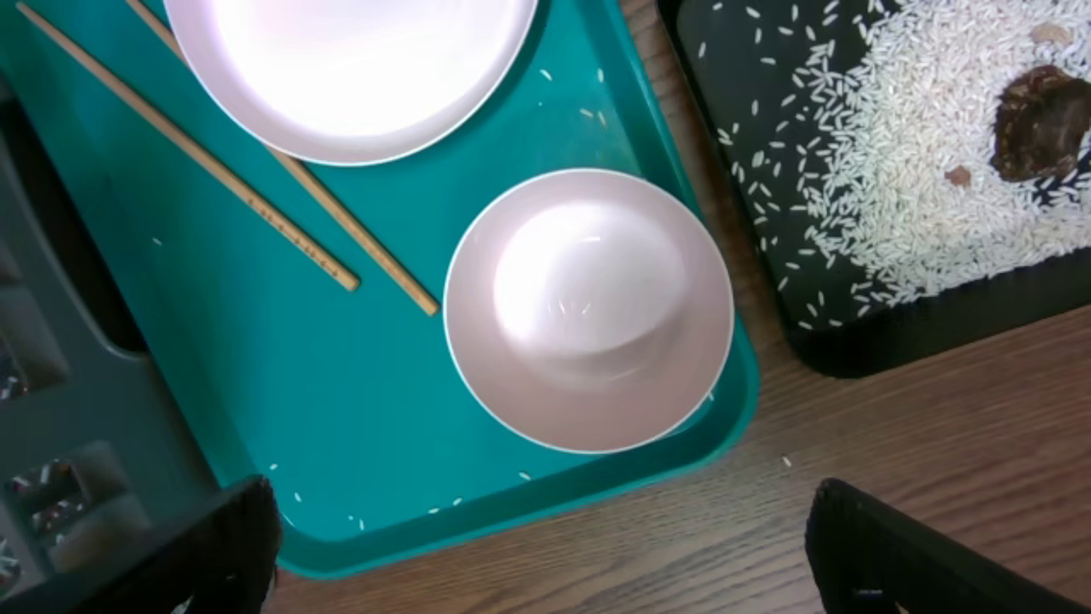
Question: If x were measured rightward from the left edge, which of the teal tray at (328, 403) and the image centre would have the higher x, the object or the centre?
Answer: The centre

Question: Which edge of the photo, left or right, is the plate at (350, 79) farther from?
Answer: Right

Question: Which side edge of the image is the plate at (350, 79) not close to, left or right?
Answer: Right

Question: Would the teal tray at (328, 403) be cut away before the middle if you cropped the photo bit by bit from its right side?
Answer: No

